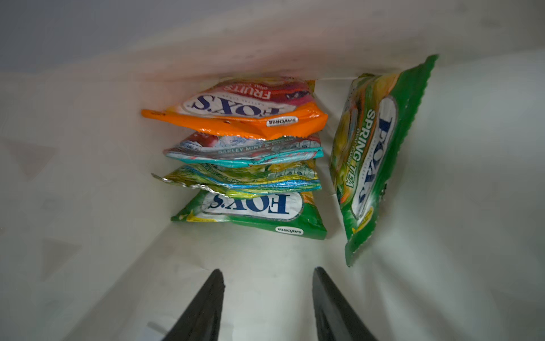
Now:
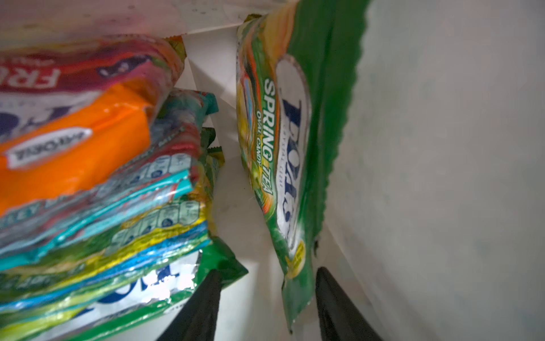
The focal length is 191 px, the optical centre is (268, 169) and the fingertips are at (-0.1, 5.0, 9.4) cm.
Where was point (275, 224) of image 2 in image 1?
[349, 207]
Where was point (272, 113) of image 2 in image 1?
[369, 129]
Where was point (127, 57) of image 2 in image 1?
[298, 90]
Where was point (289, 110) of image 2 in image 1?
[383, 124]
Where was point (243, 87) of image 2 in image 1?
[351, 114]
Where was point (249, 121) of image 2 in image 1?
[349, 135]
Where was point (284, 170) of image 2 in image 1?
[368, 166]
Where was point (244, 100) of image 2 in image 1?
[349, 122]
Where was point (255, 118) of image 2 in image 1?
[354, 133]
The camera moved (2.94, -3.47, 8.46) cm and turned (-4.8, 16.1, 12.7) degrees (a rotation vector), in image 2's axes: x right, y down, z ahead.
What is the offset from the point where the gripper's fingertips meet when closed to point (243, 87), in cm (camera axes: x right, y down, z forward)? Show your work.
Match in image 1: (351, 114)
Lens distortion: small
Without the rotation = (351, 114) rotated by (4.8, -16.1, -12.7) degrees = (280, 90)
Disparity in x = 280 - 243 = 37 px
Pixels from centre = 280 - 268 = 12 px
Depth = (focal length * move right - pixels from centre * move ahead) / disparity = (191 * 2.94 - 12 * 8.46) / 37 = (561.54 - 101.52) / 37 = 460.02 / 37 = 12.4 cm
Right of the camera: about -1.6 cm
Down from the camera: about -5.0 cm
Offset = (right, down, depth) - fingertips = (-1.6, -5.0, 12.4) - (-0.1, 5.0, 9.4) = (-1.5, -10.0, 3.0) cm
If I closed now, would that point be between the fingertips? no
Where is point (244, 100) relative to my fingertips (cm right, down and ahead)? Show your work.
Match in image 1: (349, 122)
Lens distortion: small
Without the rotation = (349, 122) rotated by (4.8, -16.1, -12.7) degrees = (280, 98)
Disparity in x = 280 - 244 = 36 px
Pixels from centre = 280 - 268 = 12 px
Depth = (focal length * move right - pixels from centre * move ahead) / disparity = (191 * 2.94 - 12 * 8.46) / 36 = (561.54 - 101.52) / 36 = 460.02 / 36 = 12.8 cm
Right of the camera: about -1.6 cm
Down from the camera: about -4.3 cm
Offset = (right, down, depth) - fingertips = (-1.6, -4.3, 12.8) - (-0.1, 5.0, 9.4) = (-1.5, -9.3, 3.4) cm
If I closed now, would that point be between the fingertips? no
